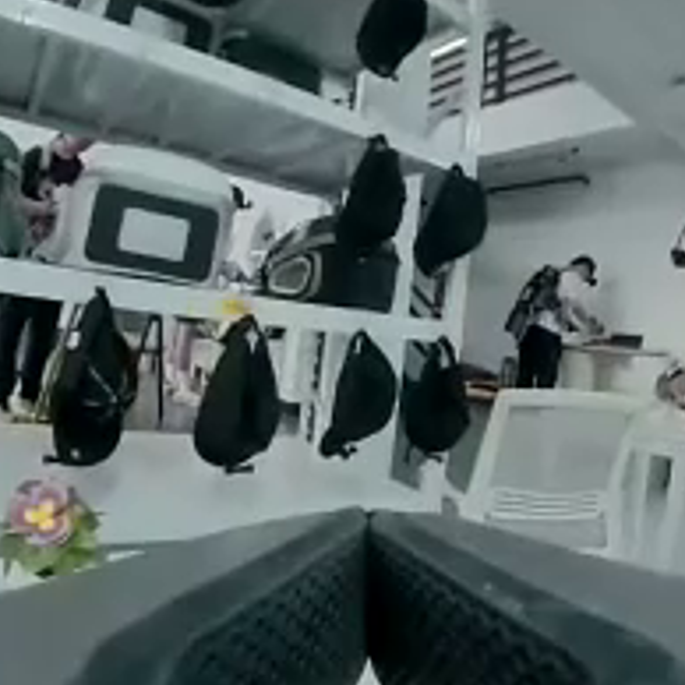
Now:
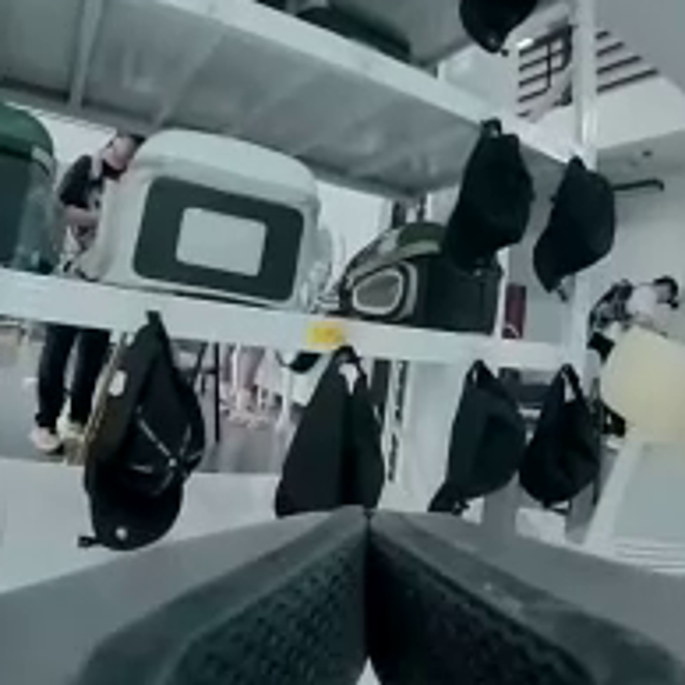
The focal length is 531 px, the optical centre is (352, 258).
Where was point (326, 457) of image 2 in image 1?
[230, 400]
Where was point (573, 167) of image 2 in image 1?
[453, 174]
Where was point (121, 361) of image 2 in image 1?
[75, 325]
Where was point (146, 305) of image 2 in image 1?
[94, 282]
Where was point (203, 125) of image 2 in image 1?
[140, 135]
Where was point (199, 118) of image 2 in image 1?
[137, 129]
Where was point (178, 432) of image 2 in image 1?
[117, 377]
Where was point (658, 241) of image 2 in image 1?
[580, 231]
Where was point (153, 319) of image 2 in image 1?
[100, 293]
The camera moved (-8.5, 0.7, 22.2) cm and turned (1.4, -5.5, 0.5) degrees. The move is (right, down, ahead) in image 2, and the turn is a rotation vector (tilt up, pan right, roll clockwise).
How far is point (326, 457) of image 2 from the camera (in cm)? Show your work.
Match in image 1: (230, 400)
Lens distortion: too large to triangulate
Depth by eye ≈ 64.9 cm
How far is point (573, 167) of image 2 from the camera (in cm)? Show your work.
Match in image 1: (453, 174)
Lens distortion: too large to triangulate
Depth by eye ≈ 102.2 cm
